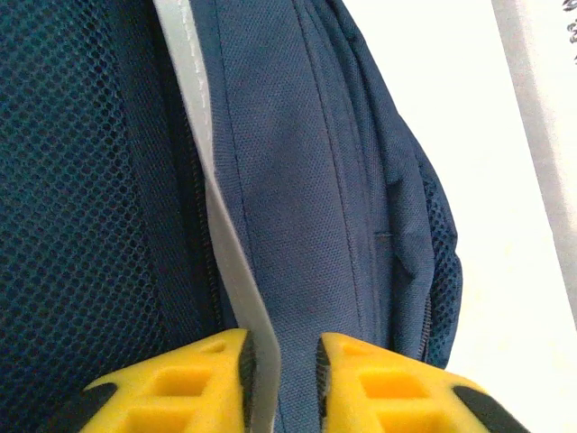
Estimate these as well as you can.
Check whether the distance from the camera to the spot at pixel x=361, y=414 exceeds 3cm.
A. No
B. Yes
B.
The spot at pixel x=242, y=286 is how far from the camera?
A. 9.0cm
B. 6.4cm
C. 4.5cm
A.
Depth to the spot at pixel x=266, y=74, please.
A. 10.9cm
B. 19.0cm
A.
